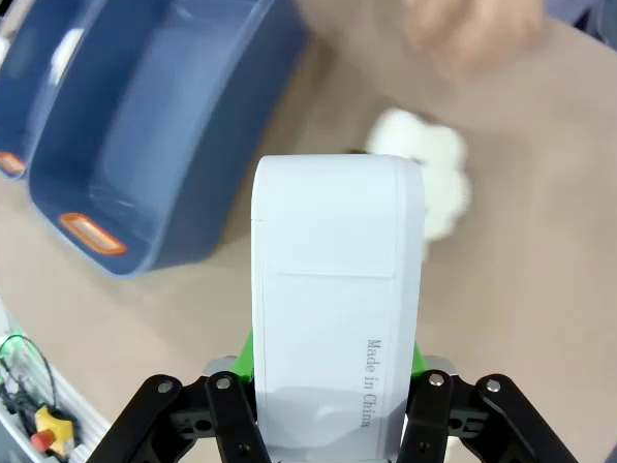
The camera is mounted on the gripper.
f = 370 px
Which of the surface at x=549, y=457 or the surface at x=435, y=258 is the shorter distance from the camera? Use a full sentence.
Between the surface at x=549, y=457 and the surface at x=435, y=258, the one closer to the camera is the surface at x=549, y=457.
Which of the surface at x=2, y=297 or the surface at x=292, y=257 is the shorter distance from the camera? Use a full sentence.
Between the surface at x=2, y=297 and the surface at x=292, y=257, the one closer to the camera is the surface at x=292, y=257.
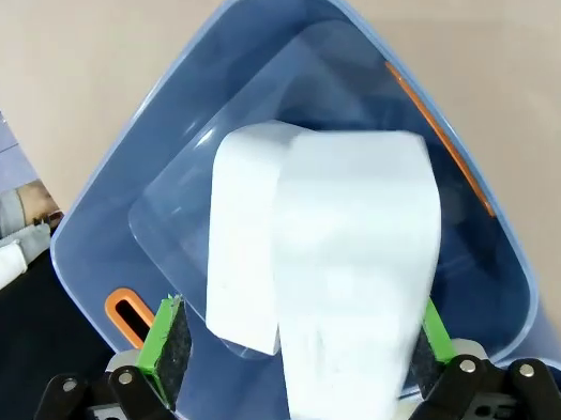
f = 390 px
Which of the surface at x=465, y=187 or the surface at x=90, y=260 is the shorter distance from the camera? Use a full sentence.
Between the surface at x=465, y=187 and the surface at x=90, y=260, the one closer to the camera is the surface at x=465, y=187.
Which of the surface at x=346, y=368 or the surface at x=185, y=93 is the shorter distance from the camera? Use a full sentence.
Between the surface at x=346, y=368 and the surface at x=185, y=93, the one closer to the camera is the surface at x=346, y=368.
